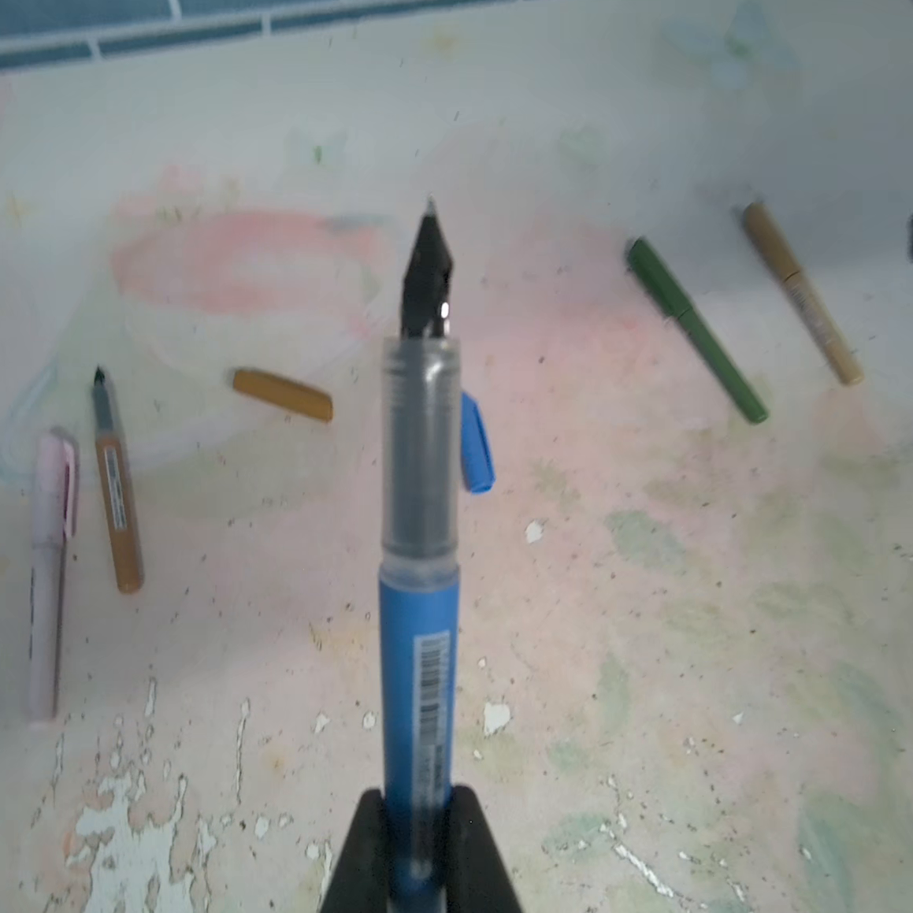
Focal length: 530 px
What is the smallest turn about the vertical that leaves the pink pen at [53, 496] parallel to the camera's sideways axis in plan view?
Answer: 82°
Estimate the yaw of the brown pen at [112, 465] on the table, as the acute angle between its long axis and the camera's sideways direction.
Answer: 71°
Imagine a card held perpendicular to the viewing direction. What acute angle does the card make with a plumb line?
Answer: 64°
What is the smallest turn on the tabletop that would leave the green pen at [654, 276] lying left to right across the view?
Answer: 58°
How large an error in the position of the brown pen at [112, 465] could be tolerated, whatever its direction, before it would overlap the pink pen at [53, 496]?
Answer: 1.0 centimetres
